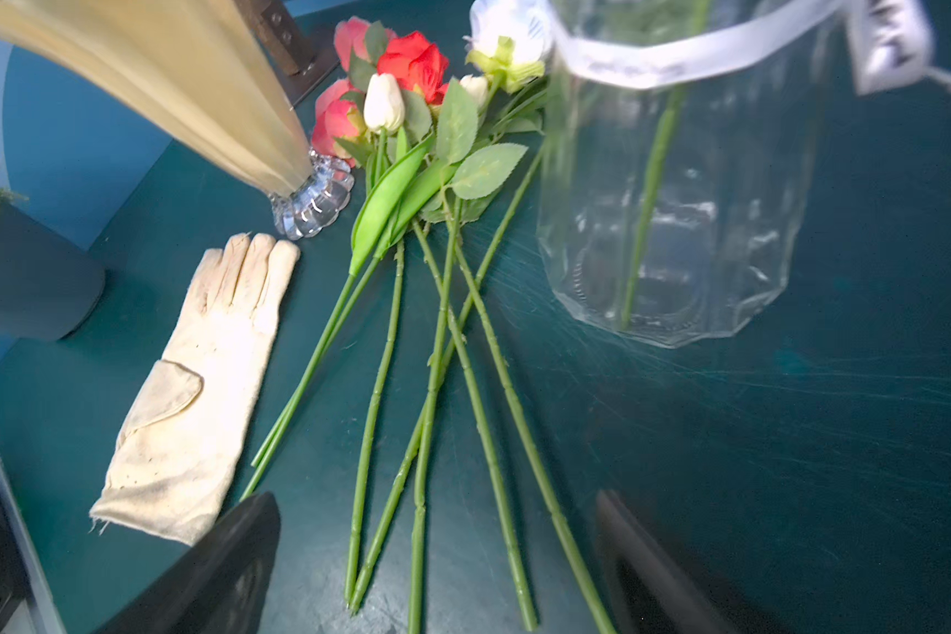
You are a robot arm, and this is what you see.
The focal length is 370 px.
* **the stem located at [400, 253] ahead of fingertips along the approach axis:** 22.4 centimeters
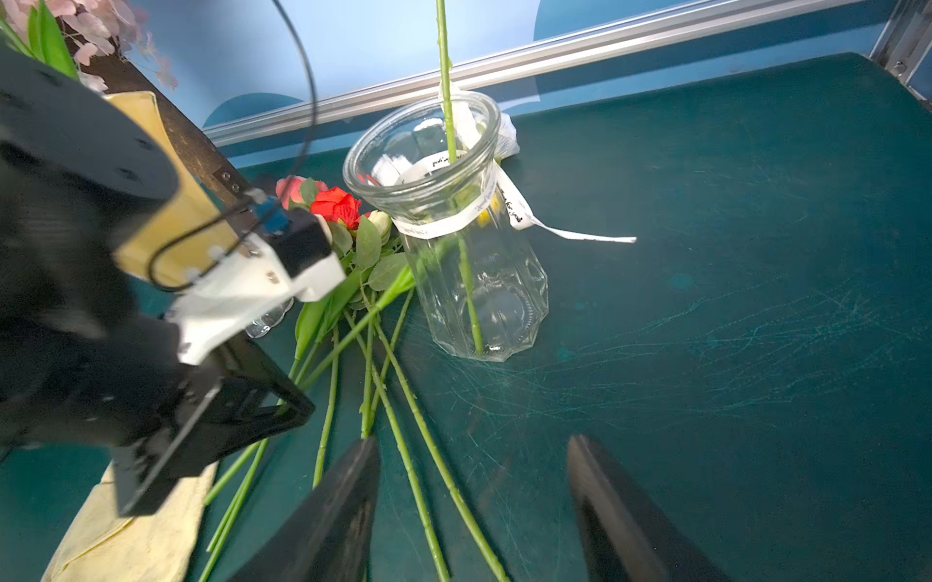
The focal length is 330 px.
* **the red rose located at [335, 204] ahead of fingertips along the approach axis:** 35.8 centimeters
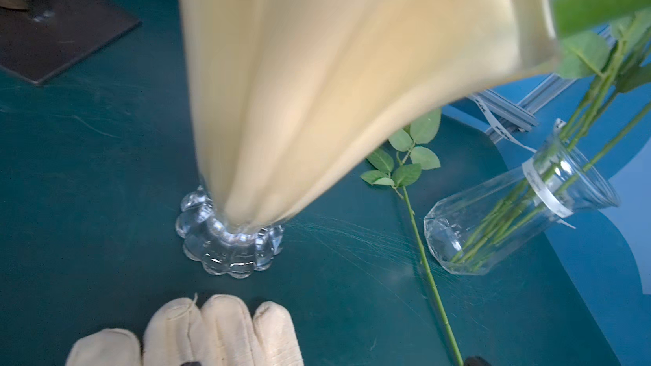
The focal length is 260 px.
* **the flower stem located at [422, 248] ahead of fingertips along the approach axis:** 22.1 centimeters
